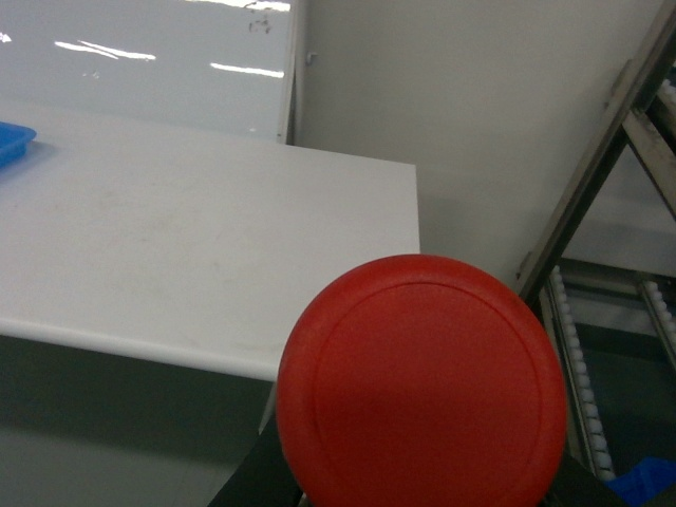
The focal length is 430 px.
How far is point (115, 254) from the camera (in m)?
0.494
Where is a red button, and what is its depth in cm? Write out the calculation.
Pixel: (423, 386)
Endpoints: (278, 380), (563, 380)
Span in the image = 563 − 278 = 285 px
Actual span ≈ 4.3 cm
Distance from the camera = focal length × actual span / span in the image = 430 × 4.3 / 285 = 6.5 cm
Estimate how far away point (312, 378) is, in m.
0.065
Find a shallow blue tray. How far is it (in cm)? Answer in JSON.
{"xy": [13, 143], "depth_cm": 59.7}
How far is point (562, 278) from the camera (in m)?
1.226
